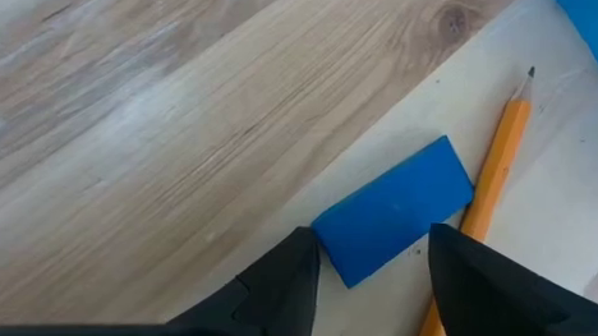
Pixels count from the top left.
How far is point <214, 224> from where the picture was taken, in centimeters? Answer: 10
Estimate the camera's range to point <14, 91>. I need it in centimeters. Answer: 10
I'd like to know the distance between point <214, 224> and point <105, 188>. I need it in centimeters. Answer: 3
